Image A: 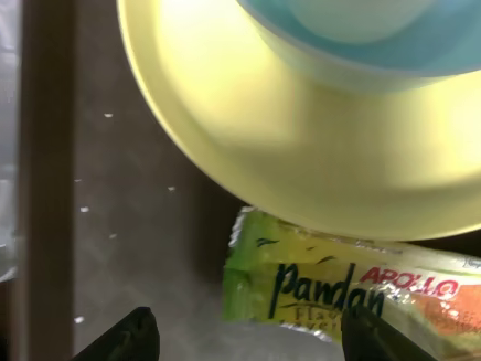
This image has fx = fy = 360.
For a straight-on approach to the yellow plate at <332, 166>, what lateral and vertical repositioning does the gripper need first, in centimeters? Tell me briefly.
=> The move is 3.3 cm right and 2.4 cm up.
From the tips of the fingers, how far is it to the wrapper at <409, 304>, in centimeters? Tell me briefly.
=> Estimated at 6.9 cm.
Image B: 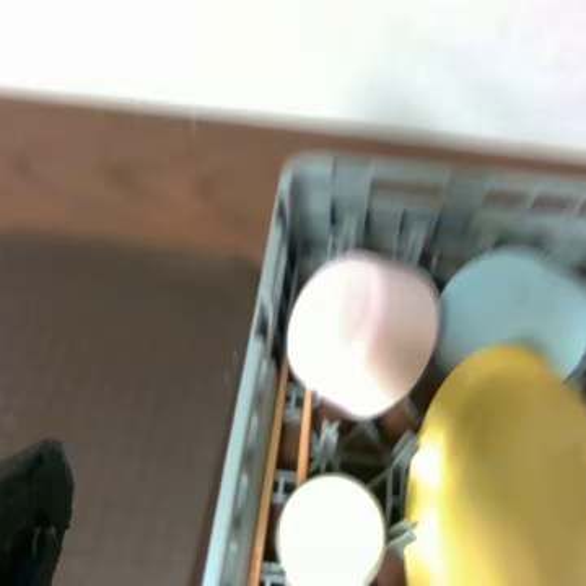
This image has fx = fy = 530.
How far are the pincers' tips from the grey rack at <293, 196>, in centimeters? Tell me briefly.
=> It's 35.2 cm.
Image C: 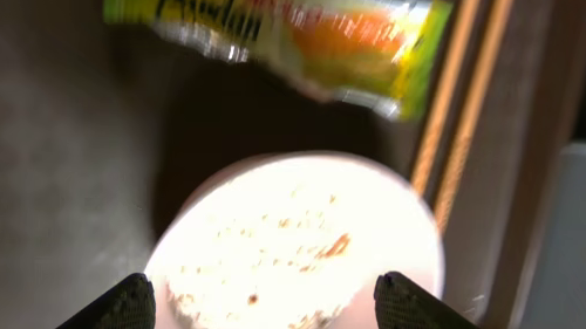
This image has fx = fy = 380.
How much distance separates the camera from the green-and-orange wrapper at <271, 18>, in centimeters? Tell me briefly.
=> 15.5 cm from the camera.
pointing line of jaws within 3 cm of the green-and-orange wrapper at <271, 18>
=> nope
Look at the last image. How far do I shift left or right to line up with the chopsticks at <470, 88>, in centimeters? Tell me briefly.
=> About 10.6 cm right, I think.
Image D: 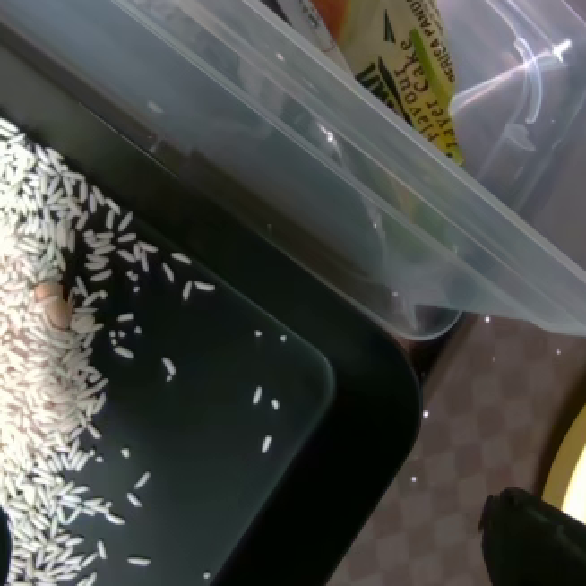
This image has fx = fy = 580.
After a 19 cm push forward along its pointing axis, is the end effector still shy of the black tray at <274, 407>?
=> nope
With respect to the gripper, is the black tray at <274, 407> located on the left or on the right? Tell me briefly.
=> The answer is right.
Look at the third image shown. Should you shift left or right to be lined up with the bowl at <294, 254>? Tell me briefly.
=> Pretty sure it's right.
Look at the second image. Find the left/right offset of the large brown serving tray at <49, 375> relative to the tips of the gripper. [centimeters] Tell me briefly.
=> 23.0 cm left, more or less.
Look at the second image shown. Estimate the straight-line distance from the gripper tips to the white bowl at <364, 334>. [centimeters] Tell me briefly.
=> About 24.3 cm.
